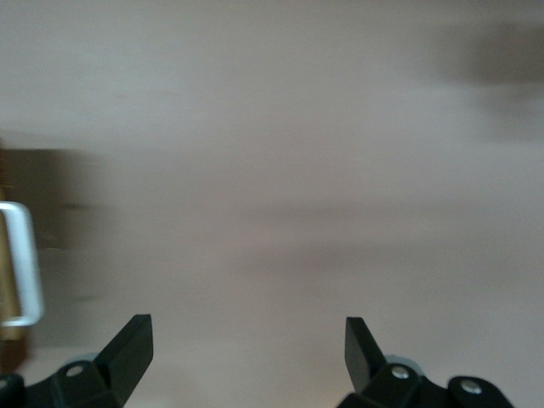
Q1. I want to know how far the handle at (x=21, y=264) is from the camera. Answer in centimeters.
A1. 44

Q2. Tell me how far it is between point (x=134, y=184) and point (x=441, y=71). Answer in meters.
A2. 0.56

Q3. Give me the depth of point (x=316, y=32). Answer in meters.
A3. 0.53

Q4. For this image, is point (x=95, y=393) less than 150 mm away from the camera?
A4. Yes.

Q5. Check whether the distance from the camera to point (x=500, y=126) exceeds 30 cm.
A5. Yes.

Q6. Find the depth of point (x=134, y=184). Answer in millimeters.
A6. 556

